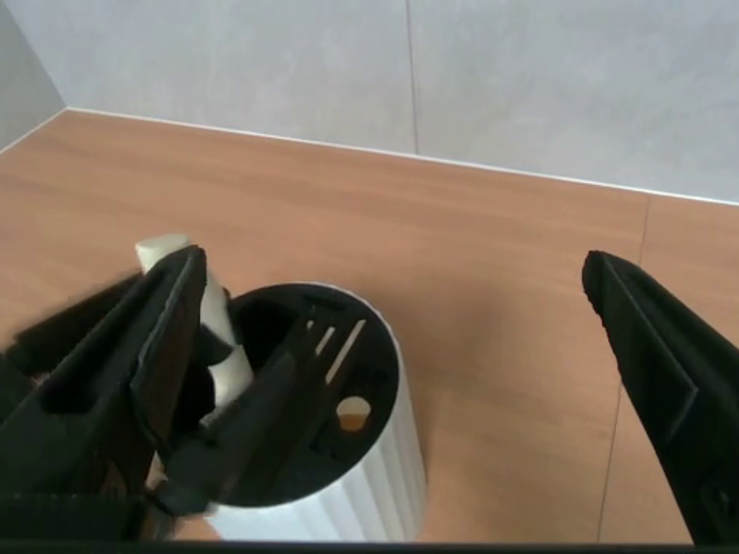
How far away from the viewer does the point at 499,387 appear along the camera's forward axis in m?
0.50

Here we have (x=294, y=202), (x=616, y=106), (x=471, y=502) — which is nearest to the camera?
(x=471, y=502)

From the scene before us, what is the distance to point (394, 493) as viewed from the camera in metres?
0.32

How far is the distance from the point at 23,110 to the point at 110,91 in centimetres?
17.4

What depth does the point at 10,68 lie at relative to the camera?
905 mm

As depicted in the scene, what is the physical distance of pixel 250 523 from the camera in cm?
25.6

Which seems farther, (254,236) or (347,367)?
(254,236)

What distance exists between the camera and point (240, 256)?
0.71m

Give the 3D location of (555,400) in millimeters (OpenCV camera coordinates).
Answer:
(178, 119, 485)

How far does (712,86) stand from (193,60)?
705 millimetres

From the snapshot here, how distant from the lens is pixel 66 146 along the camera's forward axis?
0.98 metres

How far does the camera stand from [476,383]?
50.9 cm

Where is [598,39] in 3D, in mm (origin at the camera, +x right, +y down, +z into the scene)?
(241, -252, 532)

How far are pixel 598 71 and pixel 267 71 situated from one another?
0.45m

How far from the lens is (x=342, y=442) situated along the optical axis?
0.27 m

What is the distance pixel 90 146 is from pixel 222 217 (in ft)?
1.30

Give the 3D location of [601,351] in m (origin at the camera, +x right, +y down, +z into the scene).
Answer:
(0.236, 0.076, 0.517)

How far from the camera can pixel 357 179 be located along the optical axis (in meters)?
0.77

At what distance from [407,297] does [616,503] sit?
29.5cm

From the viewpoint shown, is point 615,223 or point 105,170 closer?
point 615,223

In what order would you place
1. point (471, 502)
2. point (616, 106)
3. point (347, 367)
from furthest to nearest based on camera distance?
1. point (616, 106)
2. point (471, 502)
3. point (347, 367)

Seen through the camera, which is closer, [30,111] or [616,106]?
[616,106]

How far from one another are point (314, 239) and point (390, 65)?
252mm
